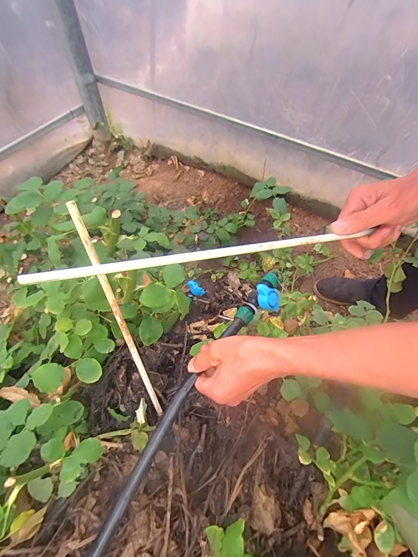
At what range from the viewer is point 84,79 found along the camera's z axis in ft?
3.31

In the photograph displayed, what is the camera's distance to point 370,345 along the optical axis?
254 millimetres

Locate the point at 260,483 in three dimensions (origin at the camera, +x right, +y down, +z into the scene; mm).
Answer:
(70, 283, 379)

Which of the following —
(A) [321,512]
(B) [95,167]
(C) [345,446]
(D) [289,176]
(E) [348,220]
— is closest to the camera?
(E) [348,220]

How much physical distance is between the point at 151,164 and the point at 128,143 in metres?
0.14

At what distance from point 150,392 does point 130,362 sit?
6.4cm

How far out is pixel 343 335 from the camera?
275 mm

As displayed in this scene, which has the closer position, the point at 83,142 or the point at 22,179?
the point at 22,179

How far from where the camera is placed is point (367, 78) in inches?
62.99

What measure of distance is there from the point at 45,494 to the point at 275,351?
0.38 m

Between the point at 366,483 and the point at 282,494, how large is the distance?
0.416ft

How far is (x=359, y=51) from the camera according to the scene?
5.127 ft

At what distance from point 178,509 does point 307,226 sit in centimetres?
93.0

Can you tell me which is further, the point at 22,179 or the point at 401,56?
the point at 401,56

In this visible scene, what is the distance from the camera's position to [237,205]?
1085mm

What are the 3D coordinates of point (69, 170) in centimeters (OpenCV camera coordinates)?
(-54.7, -42.3, 107.8)

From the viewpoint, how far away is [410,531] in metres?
0.20

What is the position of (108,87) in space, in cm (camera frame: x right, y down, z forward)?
(-37.3, -71.1, 102.2)

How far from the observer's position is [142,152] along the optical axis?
117.5 centimetres

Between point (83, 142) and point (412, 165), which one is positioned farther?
point (412, 165)

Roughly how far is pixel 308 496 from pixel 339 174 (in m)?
0.91

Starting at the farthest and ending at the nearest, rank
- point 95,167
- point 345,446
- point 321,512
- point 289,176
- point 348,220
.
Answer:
point 95,167, point 289,176, point 345,446, point 321,512, point 348,220

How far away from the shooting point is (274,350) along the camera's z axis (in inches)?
11.32
